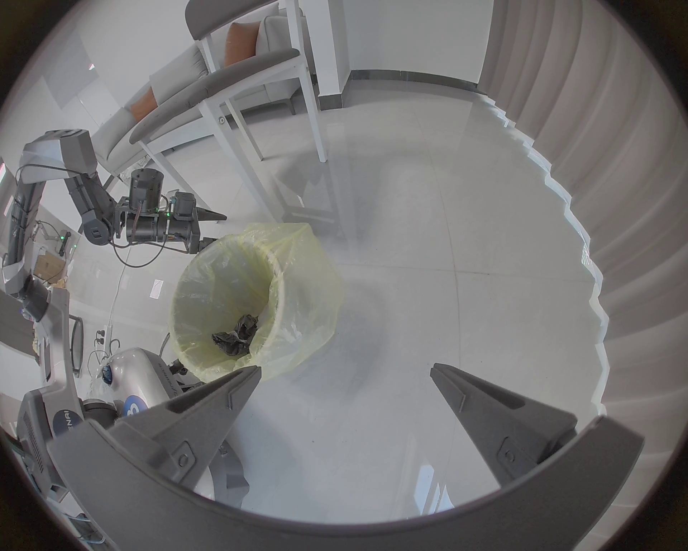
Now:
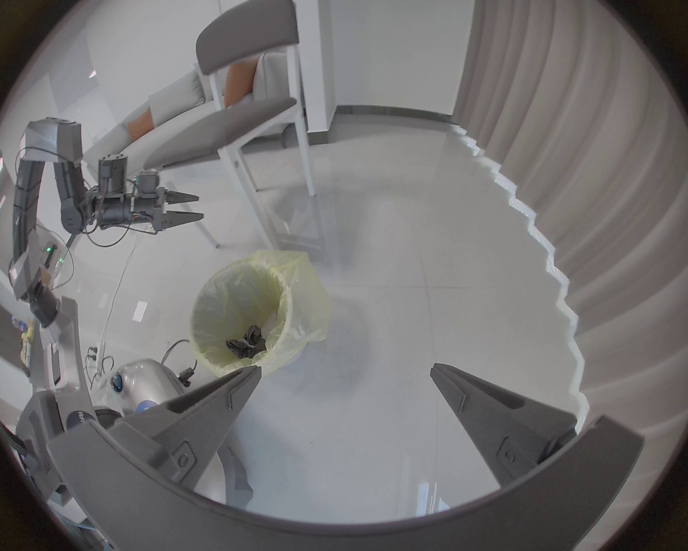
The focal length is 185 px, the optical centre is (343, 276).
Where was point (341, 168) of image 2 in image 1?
[356, 132]
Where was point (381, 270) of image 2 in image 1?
[404, 248]
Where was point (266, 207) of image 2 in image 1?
[272, 175]
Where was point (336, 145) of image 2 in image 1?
[350, 110]
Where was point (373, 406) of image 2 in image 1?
[387, 411]
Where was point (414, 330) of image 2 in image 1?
[441, 323]
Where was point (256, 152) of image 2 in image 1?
[262, 120]
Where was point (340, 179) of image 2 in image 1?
[356, 144]
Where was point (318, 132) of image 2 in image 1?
[330, 95]
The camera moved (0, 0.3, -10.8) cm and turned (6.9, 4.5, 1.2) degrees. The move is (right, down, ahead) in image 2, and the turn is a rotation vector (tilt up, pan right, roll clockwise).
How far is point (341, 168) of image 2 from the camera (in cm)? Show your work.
In image 1: (356, 132)
Lens distortion: too large to triangulate
Depth ~ 99.1 cm
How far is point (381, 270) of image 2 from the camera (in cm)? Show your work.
In image 1: (404, 248)
Lens distortion: small
Corrected for the turn = (404, 248) rotated by (-6.9, -4.5, -1.2) degrees = (387, 270)
Parallax in x = 387 - 381 = 6 px, too small to triangulate
Depth ~ 65.9 cm
